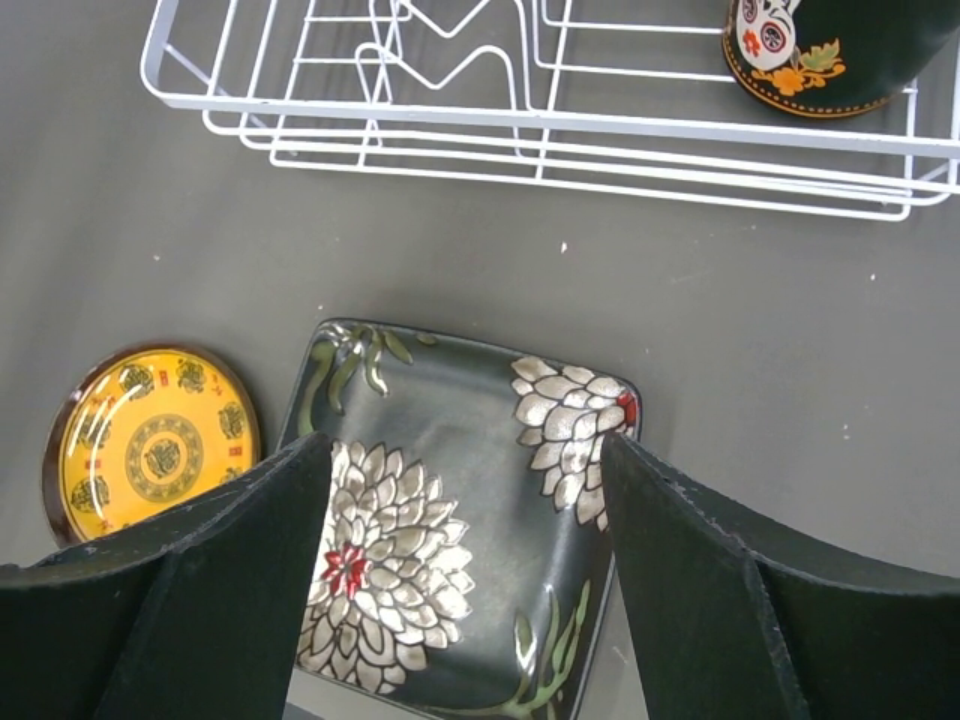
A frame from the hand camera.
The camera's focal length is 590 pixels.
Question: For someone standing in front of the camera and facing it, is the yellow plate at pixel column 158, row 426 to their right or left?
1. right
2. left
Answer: 1

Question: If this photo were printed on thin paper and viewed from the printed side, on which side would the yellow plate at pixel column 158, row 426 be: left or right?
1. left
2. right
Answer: 1

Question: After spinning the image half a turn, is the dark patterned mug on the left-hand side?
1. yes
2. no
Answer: 1

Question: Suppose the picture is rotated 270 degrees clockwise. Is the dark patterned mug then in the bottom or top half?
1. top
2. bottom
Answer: 1

